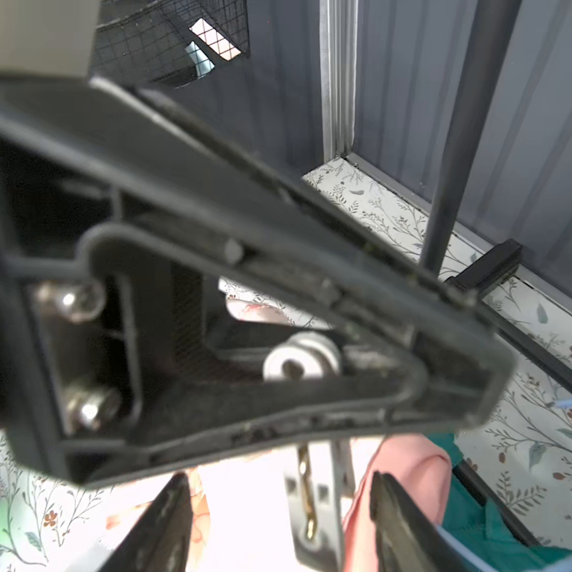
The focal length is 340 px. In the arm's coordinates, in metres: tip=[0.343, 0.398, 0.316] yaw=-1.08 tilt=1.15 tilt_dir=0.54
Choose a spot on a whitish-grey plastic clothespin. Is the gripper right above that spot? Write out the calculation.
Whitish-grey plastic clothespin: pixel (316, 516)
Going straight down, the gripper lands at: (287, 493)
Error right in the picture ≈ 0.008 m
Error up in the picture ≈ -0.008 m
Picture right, in the arm's axes = (cos(yaw), sin(yaw)) = (cos(-1.08), sin(-1.08)) = (0.471, -0.882)
Picture up, in the arm's axes = (-sin(yaw), cos(yaw)) = (0.882, 0.471)
Move = error right · picture right + error up · picture up = 0.008 · (0.471, -0.882) + (-0.008) · (0.882, 0.471) = (-0.003, -0.011) m
Target = tip + move = (0.343, 0.398) + (-0.003, -0.011) = (0.340, 0.387) m
Length of the move = √((-0.003)² + (-0.011)²) = 0.011 m
Lined up (within 0.02 m)? 0.011 < 0.02, so yes
